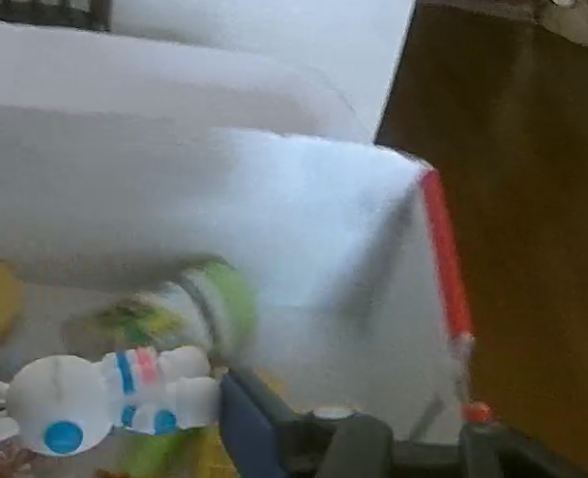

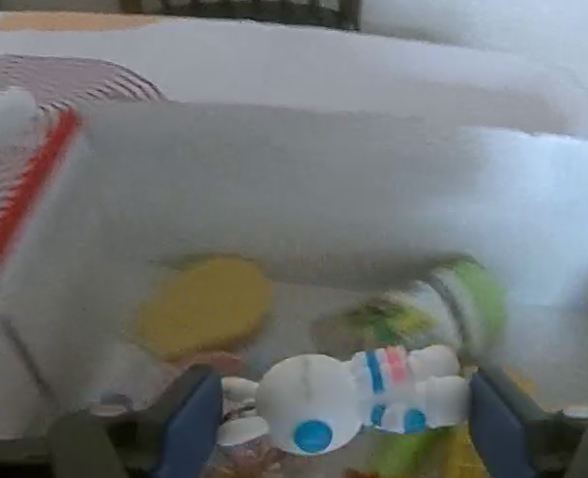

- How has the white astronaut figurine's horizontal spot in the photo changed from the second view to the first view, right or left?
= left
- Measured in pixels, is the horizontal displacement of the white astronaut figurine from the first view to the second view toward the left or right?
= right
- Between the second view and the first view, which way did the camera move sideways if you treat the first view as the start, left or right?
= left
